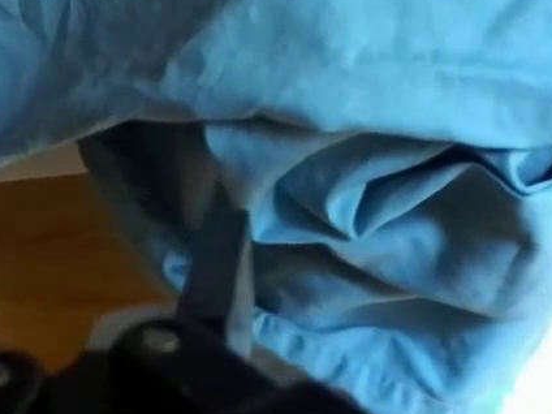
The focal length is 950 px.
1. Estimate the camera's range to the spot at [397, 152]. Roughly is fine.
About 27 centimetres.
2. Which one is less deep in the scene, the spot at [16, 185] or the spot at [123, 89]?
The spot at [123, 89].
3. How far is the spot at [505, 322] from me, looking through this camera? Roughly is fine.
About 30 centimetres.
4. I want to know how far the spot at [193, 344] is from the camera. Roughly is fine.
About 12 centimetres.
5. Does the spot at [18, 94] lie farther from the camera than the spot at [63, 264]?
Nope.
